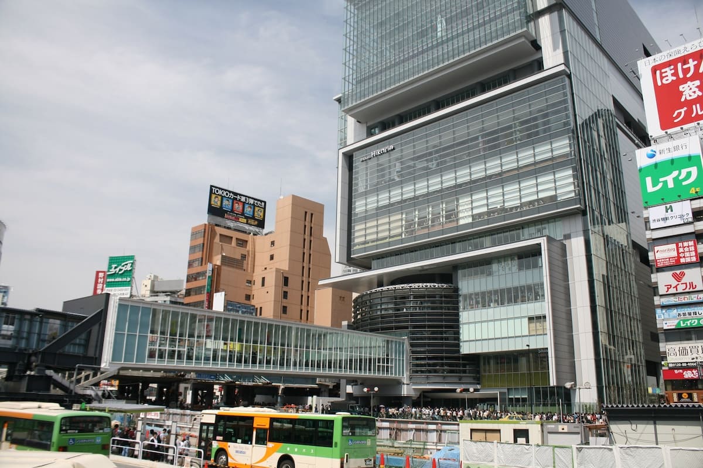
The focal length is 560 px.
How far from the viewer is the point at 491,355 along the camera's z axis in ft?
241

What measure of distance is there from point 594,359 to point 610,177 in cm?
2618

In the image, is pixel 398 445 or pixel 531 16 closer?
pixel 398 445

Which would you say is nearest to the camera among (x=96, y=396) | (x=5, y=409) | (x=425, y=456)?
(x=5, y=409)

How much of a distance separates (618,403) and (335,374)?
110 feet

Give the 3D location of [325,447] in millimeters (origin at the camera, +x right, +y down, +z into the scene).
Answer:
(-1160, 9528, 24922)

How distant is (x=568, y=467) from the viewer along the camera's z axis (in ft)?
62.5

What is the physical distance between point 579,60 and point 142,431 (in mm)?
71603

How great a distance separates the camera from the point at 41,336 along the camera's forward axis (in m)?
43.2

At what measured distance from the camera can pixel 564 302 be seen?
67438 mm

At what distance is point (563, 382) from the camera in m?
64.4

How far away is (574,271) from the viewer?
6825 cm

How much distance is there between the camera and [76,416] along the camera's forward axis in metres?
21.3

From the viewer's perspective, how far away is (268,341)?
63250mm

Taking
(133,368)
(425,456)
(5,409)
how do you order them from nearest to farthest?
(5,409), (425,456), (133,368)

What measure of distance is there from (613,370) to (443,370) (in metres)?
20.5

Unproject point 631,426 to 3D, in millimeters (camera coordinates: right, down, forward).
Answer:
(13587, 9376, 27203)

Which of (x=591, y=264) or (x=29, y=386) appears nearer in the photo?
(x=29, y=386)

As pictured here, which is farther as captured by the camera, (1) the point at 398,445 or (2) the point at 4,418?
(1) the point at 398,445

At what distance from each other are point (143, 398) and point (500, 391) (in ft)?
157

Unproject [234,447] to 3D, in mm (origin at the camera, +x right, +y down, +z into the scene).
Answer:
(-5957, 10914, 28547)

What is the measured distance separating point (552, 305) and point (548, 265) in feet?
15.4

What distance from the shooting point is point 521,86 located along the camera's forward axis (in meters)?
75.3
